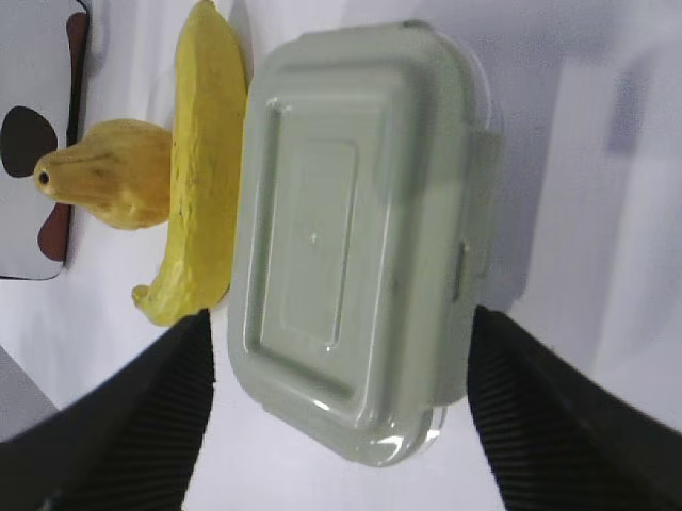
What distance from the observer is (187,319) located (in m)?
0.111

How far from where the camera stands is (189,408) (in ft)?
0.339

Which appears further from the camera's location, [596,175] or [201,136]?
[201,136]

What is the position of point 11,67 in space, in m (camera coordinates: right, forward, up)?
(-0.246, 0.391, 0.125)

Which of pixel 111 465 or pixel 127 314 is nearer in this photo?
pixel 111 465

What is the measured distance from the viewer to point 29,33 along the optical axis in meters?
0.398

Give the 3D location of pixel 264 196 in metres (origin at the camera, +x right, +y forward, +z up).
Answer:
(-0.030, 0.200, 0.015)

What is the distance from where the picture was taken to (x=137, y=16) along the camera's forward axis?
0.387m

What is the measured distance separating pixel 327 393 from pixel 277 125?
99 mm

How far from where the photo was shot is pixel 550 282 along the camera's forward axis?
189 mm

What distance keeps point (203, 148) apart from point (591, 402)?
23.6 centimetres

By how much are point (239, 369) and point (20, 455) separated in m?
0.149

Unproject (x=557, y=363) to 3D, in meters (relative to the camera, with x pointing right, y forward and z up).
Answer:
(0.038, 0.092, -0.022)

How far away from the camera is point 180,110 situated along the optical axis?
0.928ft

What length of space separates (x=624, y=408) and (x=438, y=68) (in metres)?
0.107

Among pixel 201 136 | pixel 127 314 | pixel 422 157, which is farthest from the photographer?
pixel 127 314

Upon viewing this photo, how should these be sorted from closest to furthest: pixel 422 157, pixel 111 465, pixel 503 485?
pixel 111 465, pixel 503 485, pixel 422 157

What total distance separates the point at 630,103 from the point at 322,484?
221 millimetres

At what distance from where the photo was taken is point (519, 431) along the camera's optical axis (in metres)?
0.093

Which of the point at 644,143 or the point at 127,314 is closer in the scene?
the point at 644,143

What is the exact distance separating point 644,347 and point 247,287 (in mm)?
141

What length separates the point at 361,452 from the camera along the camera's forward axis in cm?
17.4

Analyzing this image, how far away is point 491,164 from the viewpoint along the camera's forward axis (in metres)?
0.157
